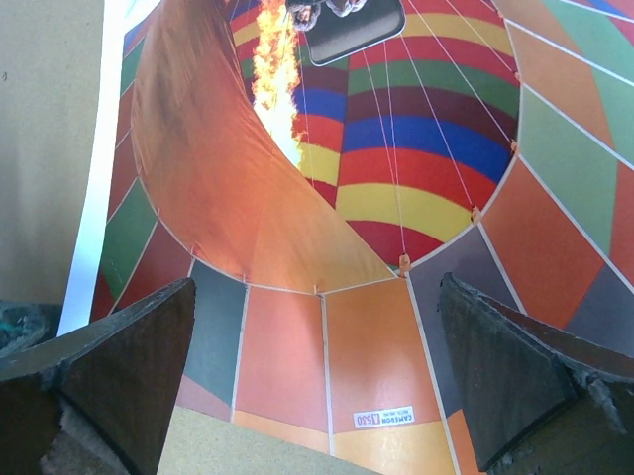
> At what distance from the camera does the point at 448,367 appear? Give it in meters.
Somewhere near 0.152 m.
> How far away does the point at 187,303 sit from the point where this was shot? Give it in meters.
Roughly 0.141 m from the viewpoint.
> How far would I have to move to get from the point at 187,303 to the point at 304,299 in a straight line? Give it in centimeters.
Around 5.4 cm, point to point.
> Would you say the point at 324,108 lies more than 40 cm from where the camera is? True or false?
False
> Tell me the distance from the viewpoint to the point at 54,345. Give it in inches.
It's about 3.4 in away.
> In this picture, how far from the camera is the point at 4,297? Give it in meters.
Close to 0.274 m.
